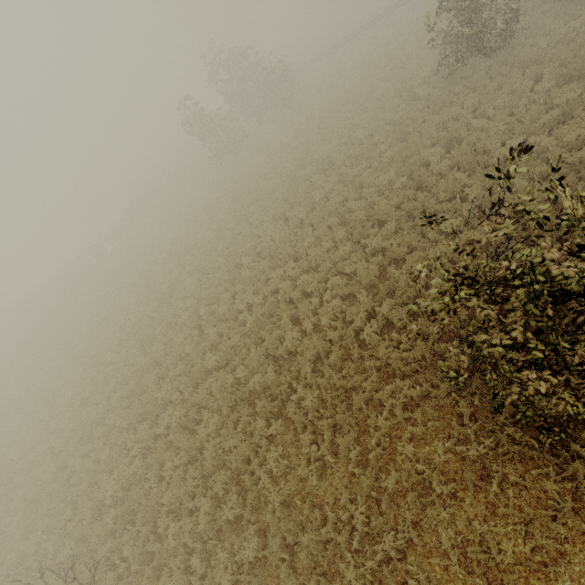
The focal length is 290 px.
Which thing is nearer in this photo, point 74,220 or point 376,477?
point 376,477

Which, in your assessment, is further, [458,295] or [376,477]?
[376,477]

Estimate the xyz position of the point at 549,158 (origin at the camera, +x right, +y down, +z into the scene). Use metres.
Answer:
(7.50, -3.90, 8.52)

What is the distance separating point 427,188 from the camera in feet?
33.1

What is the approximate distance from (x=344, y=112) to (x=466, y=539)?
2046 cm

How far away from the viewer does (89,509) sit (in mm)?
9680

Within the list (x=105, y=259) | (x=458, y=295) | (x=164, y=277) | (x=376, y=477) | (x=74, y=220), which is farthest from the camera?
(x=74, y=220)

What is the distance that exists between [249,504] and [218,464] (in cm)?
136

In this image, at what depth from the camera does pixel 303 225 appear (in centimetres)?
1395

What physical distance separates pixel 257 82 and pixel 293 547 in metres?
30.6

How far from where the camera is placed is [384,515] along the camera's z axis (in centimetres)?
552

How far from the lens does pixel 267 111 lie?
28.4m

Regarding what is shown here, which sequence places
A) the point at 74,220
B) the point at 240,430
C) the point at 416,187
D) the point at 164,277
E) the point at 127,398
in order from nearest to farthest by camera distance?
the point at 240,430 → the point at 416,187 → the point at 127,398 → the point at 164,277 → the point at 74,220

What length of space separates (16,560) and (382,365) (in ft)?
47.9

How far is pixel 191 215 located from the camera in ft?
76.0

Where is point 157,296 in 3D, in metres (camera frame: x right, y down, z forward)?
(-7.70, 0.23, 16.70)

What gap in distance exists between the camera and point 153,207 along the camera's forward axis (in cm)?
3088

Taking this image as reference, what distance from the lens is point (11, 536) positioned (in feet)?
36.6

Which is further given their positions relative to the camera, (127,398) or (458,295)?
(127,398)
